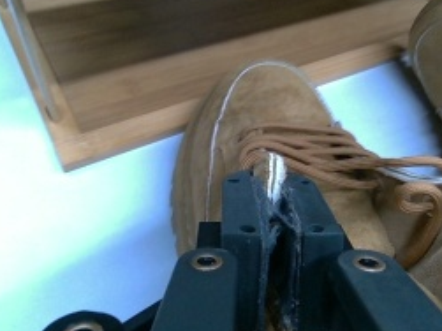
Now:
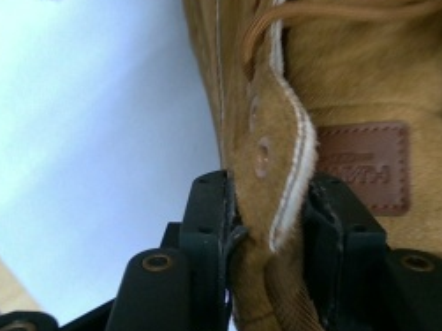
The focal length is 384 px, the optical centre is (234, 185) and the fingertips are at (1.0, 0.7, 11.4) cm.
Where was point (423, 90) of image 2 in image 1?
[367, 238]
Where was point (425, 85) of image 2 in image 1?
[367, 236]
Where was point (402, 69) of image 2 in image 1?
[349, 223]
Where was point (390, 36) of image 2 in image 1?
[337, 205]
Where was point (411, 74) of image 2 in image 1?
[356, 227]
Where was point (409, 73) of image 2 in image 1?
[354, 226]
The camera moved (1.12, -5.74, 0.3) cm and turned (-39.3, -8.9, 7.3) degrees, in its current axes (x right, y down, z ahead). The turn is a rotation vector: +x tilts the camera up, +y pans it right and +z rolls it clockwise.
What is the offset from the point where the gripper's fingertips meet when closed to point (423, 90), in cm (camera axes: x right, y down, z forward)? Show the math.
In image 1: (367, 238)
Lens distortion: small
With the camera's turn undone = (367, 238) rotated by (39.3, 8.9, -7.3) degrees = (461, -87)
Disparity in y = -87 - 90 = -177 px
Pixels from centre = -87 - 185 = -272 px
Depth = (focal length × move down - pixels from centre × move ahead) / disparity = (384 × (-5.74) - (-272) × 0.3) / (-177) = (-2204.16 - (-81.6)) / (-177) = -2122.56 / (-177) = 12.0 cm
Right of the camera = (x - centre x) × depth / focal length = (423 - 234) × 12.0 / 384 = 5.9 cm
Down from the camera = (y - centre y) × depth / focal length = (90 - 185) × 12.0 / 384 = -3.0 cm
From the fingertips = (right, down, depth) - fingertips = (5.9, -3.0, 12.0) - (1.0, 0.7, 11.4) = (4.9, -3.7, 0.6) cm
Would closing now pinch that exact spot? no
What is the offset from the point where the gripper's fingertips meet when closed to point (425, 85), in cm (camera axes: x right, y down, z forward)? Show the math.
In image 1: (367, 236)
Lens distortion: small
With the camera's turn undone = (367, 236) rotated by (39.3, 8.9, -7.3) degrees = (461, -90)
Disparity in y = -90 - 85 = -175 px
Pixels from centre = -90 - 185 = -275 px
Depth = (focal length × move down - pixels from centre × move ahead) / disparity = (384 × (-5.74) - (-275) × 0.3) / (-175) = (-2204.16 - (-82.5)) / (-175) = -2121.66 / (-175) = 12.1 cm
Right of the camera = (x - centre x) × depth / focal length = (425 - 234) × 12.1 / 384 = 6.0 cm
Down from the camera = (y - centre y) × depth / focal length = (85 - 185) × 12.1 / 384 = -3.2 cm
From the fingertips = (right, down, depth) - fingertips = (6.0, -3.2, 12.1) - (1.0, 0.7, 11.4) = (5.0, -3.9, 0.7) cm
Would closing now pinch that exact spot? no
